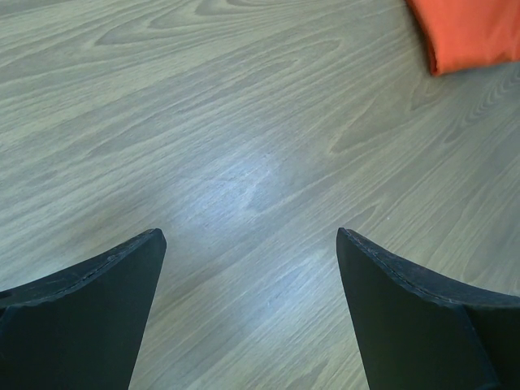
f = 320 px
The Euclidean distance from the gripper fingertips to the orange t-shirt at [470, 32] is 42.4 centimeters.
